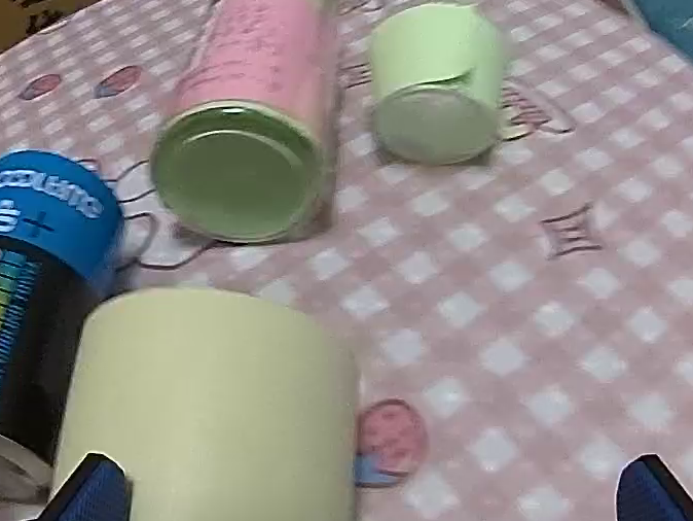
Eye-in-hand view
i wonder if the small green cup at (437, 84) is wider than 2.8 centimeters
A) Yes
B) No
A
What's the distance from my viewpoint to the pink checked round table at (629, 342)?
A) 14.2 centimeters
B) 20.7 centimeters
B
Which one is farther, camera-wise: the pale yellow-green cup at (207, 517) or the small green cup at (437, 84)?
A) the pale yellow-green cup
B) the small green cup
B
